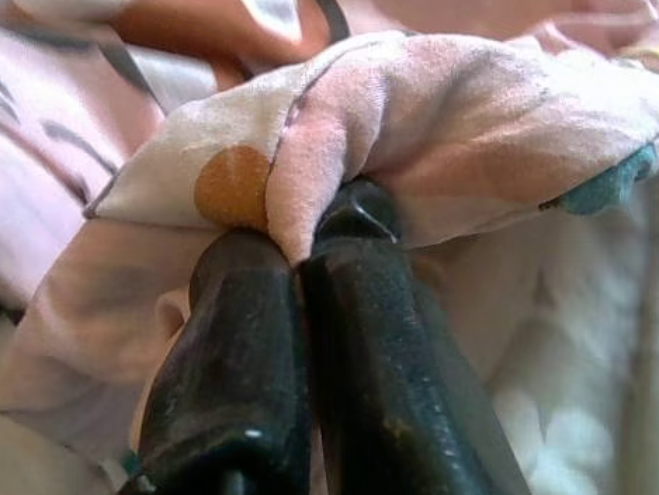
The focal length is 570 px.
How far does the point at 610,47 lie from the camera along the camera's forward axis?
0.258 m

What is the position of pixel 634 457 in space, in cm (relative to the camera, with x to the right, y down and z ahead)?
(11.0, 7.7, 21.5)

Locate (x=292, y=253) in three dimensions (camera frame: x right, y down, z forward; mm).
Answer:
(-5, 1, 79)

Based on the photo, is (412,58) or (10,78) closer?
(412,58)

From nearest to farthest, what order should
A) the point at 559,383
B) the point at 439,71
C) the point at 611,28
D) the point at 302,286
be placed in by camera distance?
the point at 302,286 → the point at 439,71 → the point at 559,383 → the point at 611,28

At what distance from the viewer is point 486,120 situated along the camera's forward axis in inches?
3.98

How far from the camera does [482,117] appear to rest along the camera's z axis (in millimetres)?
101

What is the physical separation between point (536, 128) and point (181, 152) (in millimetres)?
61

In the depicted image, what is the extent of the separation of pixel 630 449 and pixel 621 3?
19.0cm

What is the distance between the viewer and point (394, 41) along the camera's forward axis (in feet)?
0.339

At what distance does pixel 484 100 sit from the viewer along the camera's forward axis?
101 millimetres

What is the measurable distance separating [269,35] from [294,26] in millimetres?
15

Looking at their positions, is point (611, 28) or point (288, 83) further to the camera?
point (611, 28)

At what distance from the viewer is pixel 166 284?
0.343 ft

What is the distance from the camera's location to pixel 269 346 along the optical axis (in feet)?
0.199

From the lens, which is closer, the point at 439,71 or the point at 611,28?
the point at 439,71

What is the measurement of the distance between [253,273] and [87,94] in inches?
5.73

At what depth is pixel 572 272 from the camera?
23.8 cm

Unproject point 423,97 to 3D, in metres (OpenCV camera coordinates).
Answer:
(0.016, -0.026, 0.098)

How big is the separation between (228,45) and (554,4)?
0.155 metres

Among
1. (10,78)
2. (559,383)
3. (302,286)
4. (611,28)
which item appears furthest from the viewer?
(611,28)

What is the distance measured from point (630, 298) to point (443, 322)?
201mm

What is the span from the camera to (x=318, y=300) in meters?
0.072
